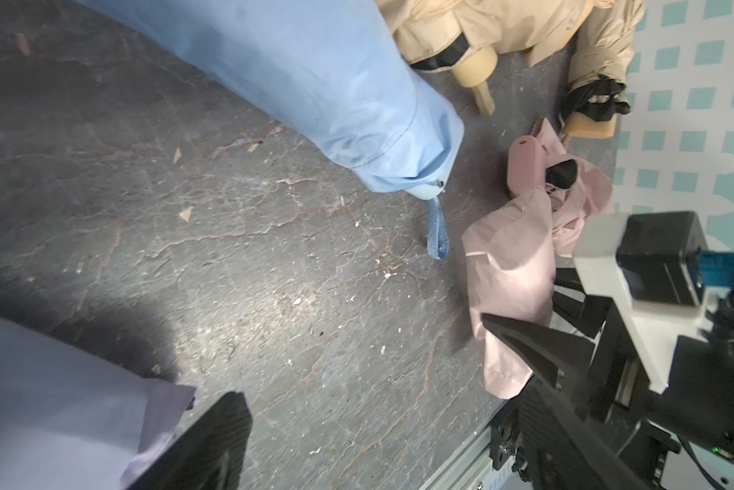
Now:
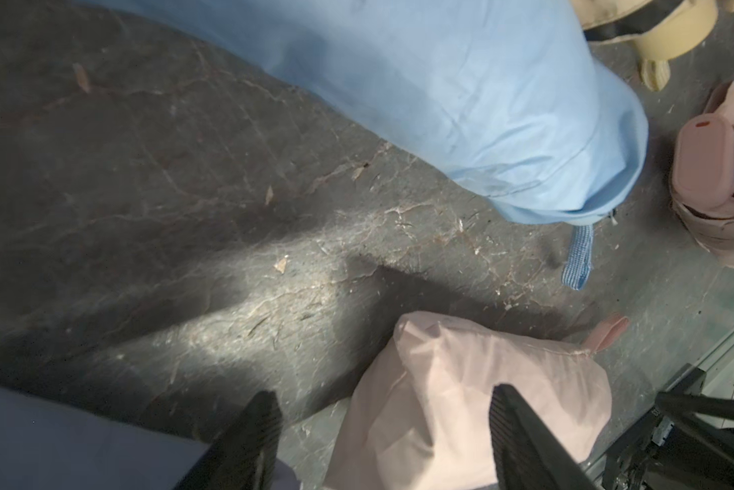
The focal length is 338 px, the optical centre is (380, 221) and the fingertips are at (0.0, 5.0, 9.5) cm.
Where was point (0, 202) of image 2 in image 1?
out of view
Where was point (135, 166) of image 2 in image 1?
[61, 117]
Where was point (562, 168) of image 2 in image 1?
[396, 143]
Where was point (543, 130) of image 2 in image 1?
[377, 113]
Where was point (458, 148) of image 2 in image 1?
[320, 121]
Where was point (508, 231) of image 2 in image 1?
[383, 210]
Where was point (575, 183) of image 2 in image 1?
[408, 155]
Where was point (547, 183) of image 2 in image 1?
[388, 154]
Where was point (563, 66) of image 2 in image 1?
[385, 72]
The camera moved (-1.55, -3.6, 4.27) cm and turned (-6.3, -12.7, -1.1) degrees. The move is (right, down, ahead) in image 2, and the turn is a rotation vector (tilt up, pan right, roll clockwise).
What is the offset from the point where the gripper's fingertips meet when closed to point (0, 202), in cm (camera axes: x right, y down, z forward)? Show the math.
Match in image 1: out of view, so can't triangulate
Estimated depth ≈ 8.1 cm
Right of the camera = (x - centre x) · depth / focal length = (0 - 380) · 8.1 / 338 = -9.1 cm
Down from the camera = (y - centre y) · depth / focal length = (202 - 221) · 8.1 / 338 = -0.5 cm
Offset = (right, down, depth) - fingertips = (-9.1, -0.5, 8.1) - (0.0, 5.0, 9.5) = (-9.1, -5.5, -1.4) cm
Between the fingers? no
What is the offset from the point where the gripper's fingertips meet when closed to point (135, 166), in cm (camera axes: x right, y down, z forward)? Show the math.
Match in image 1: (61, 117)
Lens distortion: small
Without the rotation = (61, 117) rotated by (6.3, 12.7, 1.1) degrees = (173, 90)
Disparity in y = 90 - 166 = -76 px
Pixels from centre = 90 - 221 = -131 px
Depth = (focal length · move down - pixels from centre · move ahead) / disparity = (338 · (-3.6) - (-131) · 4.27) / (-76) = (-1216.8 - (-559.37)) / (-76) = -657.43 / (-76) = 8.7 cm
Right of the camera = (x - centre x) · depth / focal length = (135 - 380) · 8.7 / 338 = -6.3 cm
Down from the camera = (y - centre y) · depth / focal length = (166 - 221) · 8.7 / 338 = -1.4 cm
Offset = (right, down, depth) - fingertips = (-6.3, -1.4, 8.7) - (0.0, 5.0, 9.5) = (-6.3, -6.4, -0.8) cm
Between the fingers? no
